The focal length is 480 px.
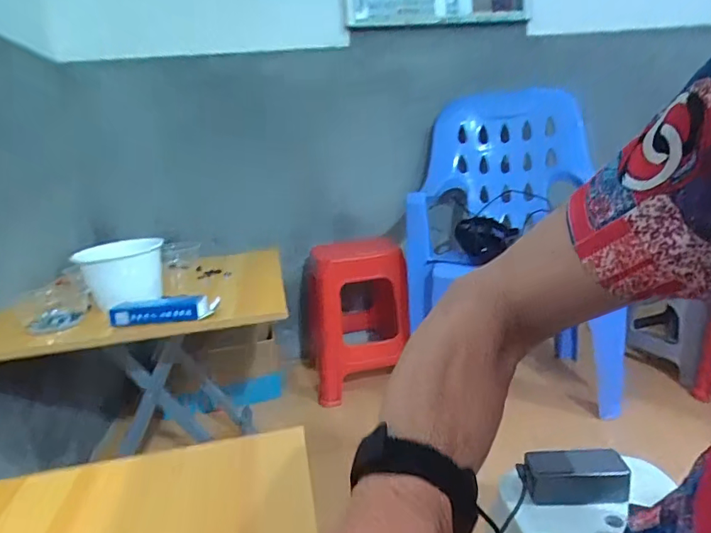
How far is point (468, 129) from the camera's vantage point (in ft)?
5.33

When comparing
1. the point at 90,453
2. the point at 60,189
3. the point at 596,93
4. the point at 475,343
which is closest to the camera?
the point at 475,343

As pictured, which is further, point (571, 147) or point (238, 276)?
point (571, 147)

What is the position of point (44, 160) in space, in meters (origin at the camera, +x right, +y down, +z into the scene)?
(-1.005, -0.342, 1.539)

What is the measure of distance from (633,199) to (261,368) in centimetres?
152.0

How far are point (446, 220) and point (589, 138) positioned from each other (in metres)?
0.54

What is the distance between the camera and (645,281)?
24.4cm

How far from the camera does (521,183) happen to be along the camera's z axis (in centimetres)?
160.2

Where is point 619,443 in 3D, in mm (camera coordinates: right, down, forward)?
(702, 470, 1265)

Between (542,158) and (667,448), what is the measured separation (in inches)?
37.44

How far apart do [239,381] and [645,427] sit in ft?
3.94

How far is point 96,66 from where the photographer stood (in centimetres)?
121.1

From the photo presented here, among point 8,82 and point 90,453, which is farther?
point 90,453

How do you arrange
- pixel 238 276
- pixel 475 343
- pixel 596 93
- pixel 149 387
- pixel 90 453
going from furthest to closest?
pixel 596 93 > pixel 90 453 > pixel 238 276 > pixel 149 387 > pixel 475 343

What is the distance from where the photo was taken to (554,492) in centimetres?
65.1

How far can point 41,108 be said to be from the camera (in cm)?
135.2

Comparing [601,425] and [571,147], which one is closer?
[601,425]

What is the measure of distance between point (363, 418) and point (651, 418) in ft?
3.05

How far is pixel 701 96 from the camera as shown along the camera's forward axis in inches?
8.46

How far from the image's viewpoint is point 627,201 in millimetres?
242

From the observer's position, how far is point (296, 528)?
0.36 meters

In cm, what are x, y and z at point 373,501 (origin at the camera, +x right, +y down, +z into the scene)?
(0.8, 10.8, 21.9)

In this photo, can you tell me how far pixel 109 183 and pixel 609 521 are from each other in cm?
183.0
